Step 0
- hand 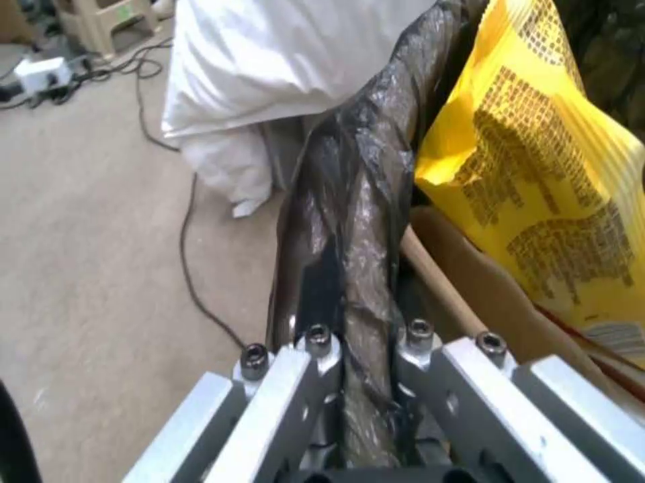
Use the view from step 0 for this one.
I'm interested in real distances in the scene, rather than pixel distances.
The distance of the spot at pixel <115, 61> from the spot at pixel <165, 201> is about 0.95 metres.
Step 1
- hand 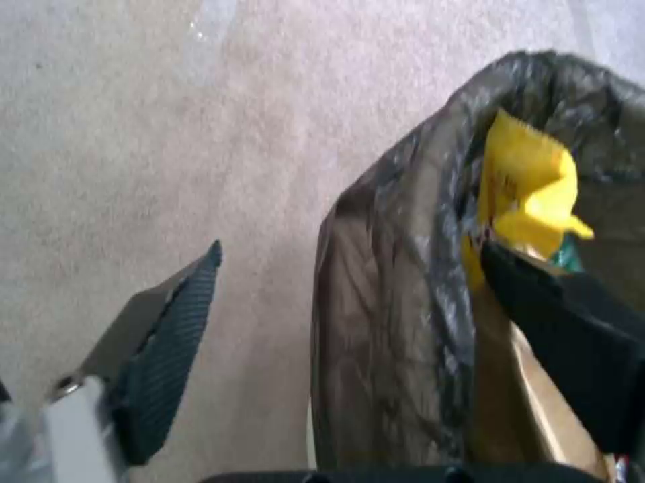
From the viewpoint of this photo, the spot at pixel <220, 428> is 0.32 metres away.
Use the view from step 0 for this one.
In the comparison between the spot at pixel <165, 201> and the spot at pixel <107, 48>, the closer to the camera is the spot at pixel <165, 201>.
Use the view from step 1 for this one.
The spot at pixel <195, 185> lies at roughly 0.39 metres from the camera.
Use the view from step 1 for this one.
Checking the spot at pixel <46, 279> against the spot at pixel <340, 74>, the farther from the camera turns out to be the spot at pixel <340, 74>.
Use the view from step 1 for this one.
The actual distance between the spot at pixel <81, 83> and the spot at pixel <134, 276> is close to 0.19 metres.
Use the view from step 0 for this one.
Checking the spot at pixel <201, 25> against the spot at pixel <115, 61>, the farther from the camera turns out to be the spot at pixel <115, 61>.
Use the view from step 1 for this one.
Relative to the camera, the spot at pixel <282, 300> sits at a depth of 0.37 metres.
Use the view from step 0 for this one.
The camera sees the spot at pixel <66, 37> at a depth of 1.61 metres.
